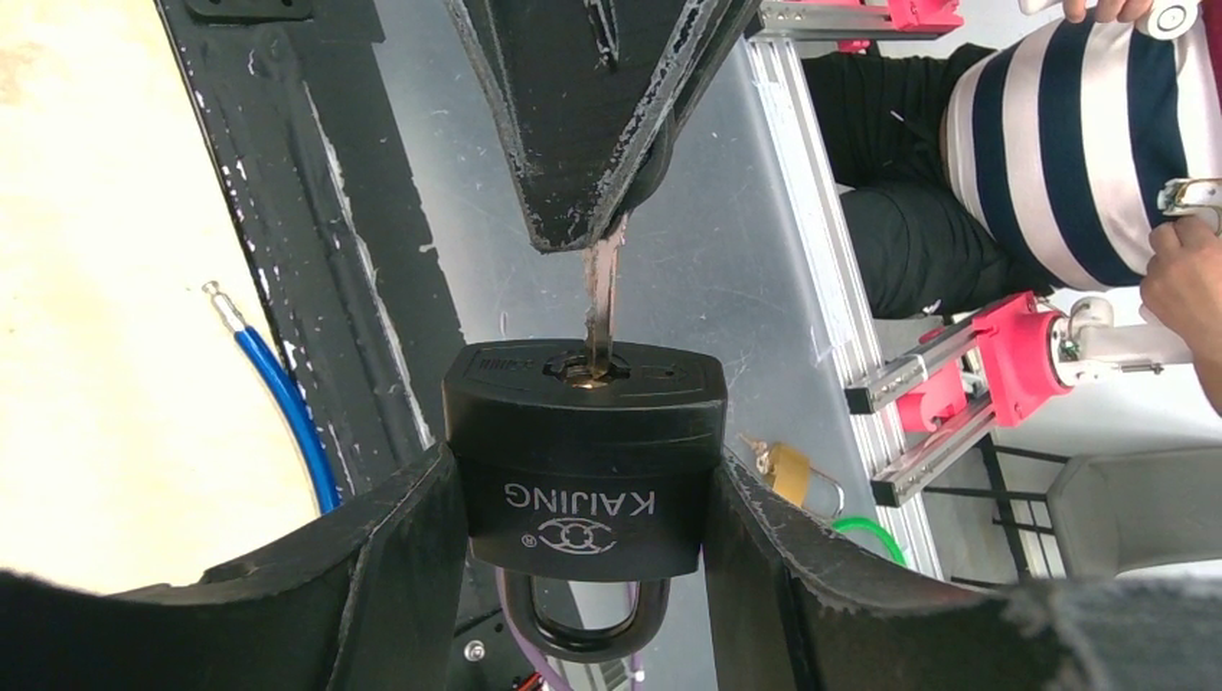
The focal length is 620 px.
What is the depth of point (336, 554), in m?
0.079
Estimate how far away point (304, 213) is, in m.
0.386
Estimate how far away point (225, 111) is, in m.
0.368
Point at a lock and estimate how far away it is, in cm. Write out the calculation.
Pixel: (587, 454)
Edges: (455, 454), (714, 468)
Apparent size = sqrt((714 - 455)^2 + (468 - 454)^2) = 259 px
Real size ≈ 5.2 cm
Distance from the camera = focal length * real size / apparent size = 620 * 5.2 / 259 = 12.4 cm
